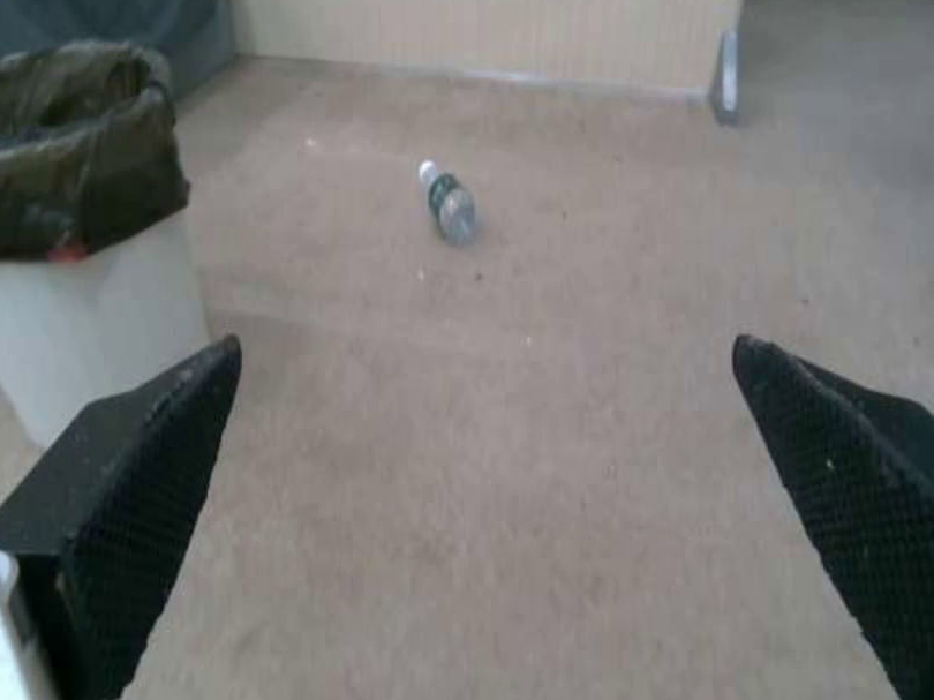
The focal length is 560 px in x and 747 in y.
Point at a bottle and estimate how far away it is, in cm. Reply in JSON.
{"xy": [449, 200], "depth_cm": 87.4}
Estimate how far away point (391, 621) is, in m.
0.453
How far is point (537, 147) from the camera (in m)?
1.130
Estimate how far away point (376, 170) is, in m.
1.072
